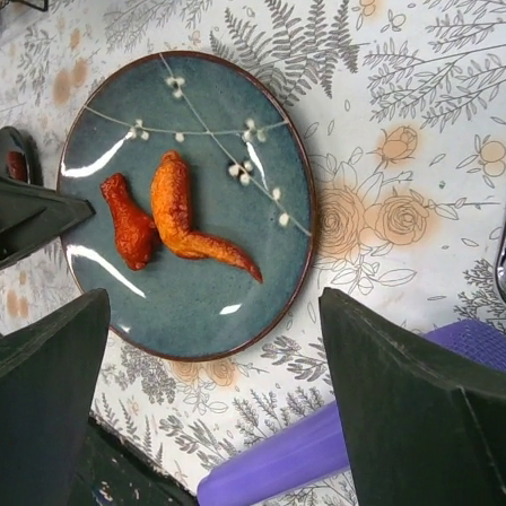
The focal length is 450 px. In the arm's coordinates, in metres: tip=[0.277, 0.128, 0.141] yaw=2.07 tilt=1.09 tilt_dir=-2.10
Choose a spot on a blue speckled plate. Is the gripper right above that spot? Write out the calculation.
Blue speckled plate: pixel (181, 308)
Spot straight below the gripper: (383, 274)
Error right in the image ≈ -0.144 m
Error up in the image ≈ -0.032 m
Image right, in the arm's axes = (cos(yaw), sin(yaw)) = (cos(2.07), sin(2.07)) = (-0.479, 0.878)
Image up, in the arm's axes = (-sin(yaw), cos(yaw)) = (-0.878, -0.479)
Move = error right · image right + error up · image up = -0.144 · (-0.479, 0.878) + (-0.032) · (-0.878, -0.479) = (0.097, -0.111) m
New position = tip + move = (0.277, 0.128) + (0.097, -0.111) = (0.374, 0.017) m
Distance to move = √(0.097² + (-0.111)²) = 0.147 m
Lined up (within 0.02 m)? 0.147 ≥ 0.02, so no
